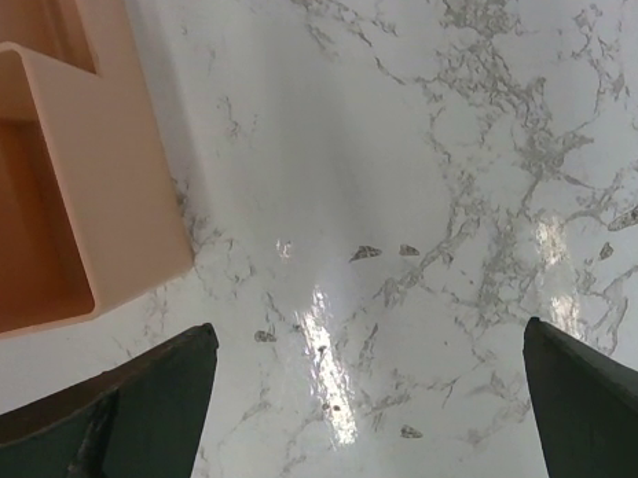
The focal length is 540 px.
Input: Is the peach plastic file rack near (50, 144) sitting left or right of the fingertips? Format: JSON
Output: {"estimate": "left"}
Input: How far forward of the tool tip is the peach plastic file rack near (50, 144), along the tool axis (metres)? Format: JSON
Output: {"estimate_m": 0.049}
